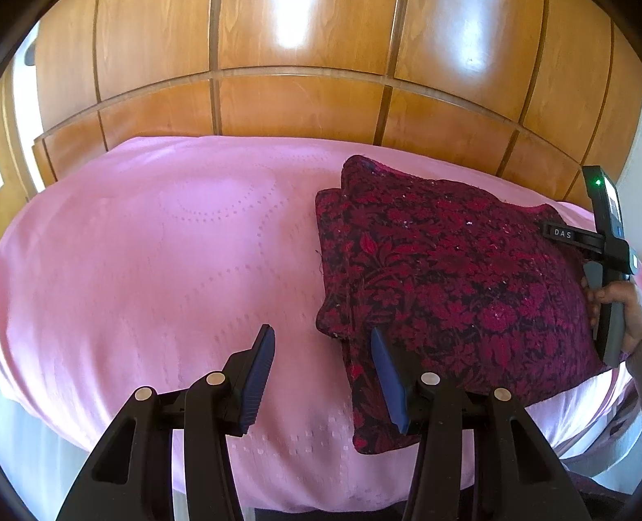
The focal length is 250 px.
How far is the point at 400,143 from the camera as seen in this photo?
1.765 feet

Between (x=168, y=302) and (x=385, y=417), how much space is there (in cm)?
17.8

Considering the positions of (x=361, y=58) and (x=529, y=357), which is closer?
(x=529, y=357)

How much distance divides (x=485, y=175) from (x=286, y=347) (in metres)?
0.593

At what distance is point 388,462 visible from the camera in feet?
0.386

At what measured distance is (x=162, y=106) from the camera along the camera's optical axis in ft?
1.379

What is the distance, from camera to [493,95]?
1.354ft

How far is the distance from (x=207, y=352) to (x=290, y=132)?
1.656ft

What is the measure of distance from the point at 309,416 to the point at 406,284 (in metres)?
0.102

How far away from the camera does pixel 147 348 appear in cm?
14.9

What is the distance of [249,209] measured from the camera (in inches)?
10.48

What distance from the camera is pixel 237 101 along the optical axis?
456 mm

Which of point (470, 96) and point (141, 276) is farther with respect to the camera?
point (470, 96)

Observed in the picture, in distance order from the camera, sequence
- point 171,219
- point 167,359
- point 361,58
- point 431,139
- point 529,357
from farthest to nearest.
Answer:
point 431,139, point 361,58, point 171,219, point 167,359, point 529,357

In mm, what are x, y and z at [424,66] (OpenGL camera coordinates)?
(221, 424, -397)

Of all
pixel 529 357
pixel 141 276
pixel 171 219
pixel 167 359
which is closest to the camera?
pixel 529 357

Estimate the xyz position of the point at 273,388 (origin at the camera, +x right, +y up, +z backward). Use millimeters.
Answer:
(-31, -82, -147)

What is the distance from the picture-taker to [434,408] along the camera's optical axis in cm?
6.0

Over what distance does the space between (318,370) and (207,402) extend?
4.14 inches

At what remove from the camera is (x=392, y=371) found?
0.082 metres

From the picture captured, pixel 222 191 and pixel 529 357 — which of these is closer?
pixel 529 357

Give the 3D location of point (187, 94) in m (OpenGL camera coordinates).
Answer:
(-0.296, 0.369, -0.415)

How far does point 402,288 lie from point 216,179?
0.929 feet
